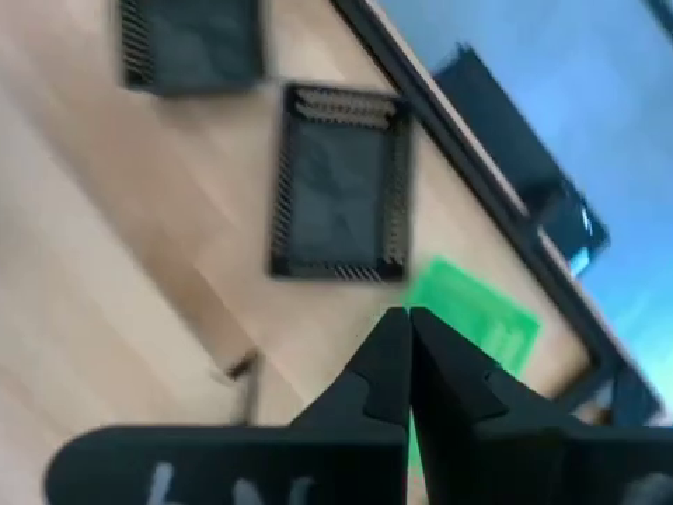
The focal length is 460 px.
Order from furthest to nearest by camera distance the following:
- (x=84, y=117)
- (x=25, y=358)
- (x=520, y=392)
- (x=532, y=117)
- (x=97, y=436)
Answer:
(x=532, y=117)
(x=84, y=117)
(x=25, y=358)
(x=520, y=392)
(x=97, y=436)

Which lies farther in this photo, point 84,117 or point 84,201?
point 84,117

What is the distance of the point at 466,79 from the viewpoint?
0.805 m

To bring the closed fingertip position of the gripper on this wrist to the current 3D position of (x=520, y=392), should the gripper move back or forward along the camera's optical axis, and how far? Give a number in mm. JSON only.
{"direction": "back", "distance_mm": 45}

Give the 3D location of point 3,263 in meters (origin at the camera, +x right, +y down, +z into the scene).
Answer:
(-0.172, 0.005, 0.241)

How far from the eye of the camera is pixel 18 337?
24.1 cm

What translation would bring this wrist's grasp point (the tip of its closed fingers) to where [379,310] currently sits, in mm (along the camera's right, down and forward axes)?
(24, 36, 311)

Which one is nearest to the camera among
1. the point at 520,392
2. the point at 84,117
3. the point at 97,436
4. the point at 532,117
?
the point at 97,436

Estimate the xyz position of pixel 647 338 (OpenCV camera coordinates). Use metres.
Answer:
(0.969, 0.269, 1.360)

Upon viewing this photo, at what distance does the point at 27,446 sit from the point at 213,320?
0.564ft

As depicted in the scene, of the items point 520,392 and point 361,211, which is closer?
point 520,392

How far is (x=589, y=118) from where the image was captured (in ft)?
4.441

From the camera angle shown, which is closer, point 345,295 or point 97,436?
point 97,436

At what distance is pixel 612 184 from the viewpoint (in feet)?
4.454

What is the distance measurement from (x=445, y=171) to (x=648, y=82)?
1.392 m

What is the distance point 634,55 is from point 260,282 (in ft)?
5.109

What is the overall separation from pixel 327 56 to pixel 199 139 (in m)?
0.139

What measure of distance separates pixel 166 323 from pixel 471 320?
26.2 centimetres

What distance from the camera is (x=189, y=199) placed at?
398 mm

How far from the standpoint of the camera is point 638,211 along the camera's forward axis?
4.493ft

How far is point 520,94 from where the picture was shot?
1.320 metres

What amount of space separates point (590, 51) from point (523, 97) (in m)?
0.288

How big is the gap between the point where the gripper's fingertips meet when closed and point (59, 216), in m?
0.215

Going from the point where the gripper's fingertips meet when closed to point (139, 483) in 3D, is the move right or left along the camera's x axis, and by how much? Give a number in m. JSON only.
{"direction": "left", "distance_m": 0.031}

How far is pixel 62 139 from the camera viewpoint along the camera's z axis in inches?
15.15

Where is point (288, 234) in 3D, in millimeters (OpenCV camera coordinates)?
(-40, -15, 386)

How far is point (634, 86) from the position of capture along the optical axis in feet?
4.531
